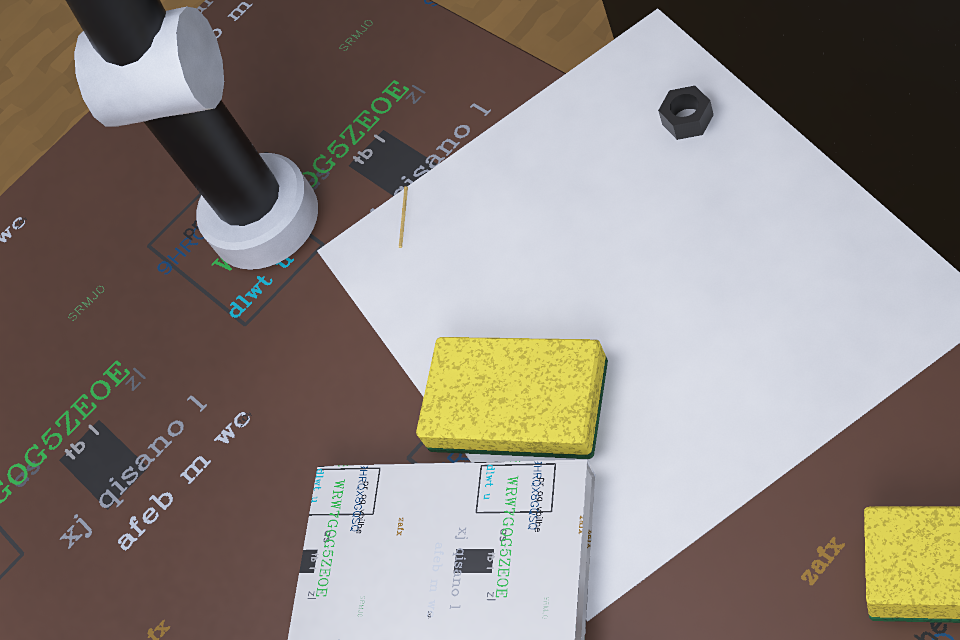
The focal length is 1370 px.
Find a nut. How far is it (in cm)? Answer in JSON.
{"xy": [681, 103], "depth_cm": 97.8}
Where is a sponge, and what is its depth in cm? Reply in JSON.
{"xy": [514, 397], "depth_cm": 87.4}
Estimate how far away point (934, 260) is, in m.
0.868
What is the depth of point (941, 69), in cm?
125.2
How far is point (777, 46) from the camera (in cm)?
142.4
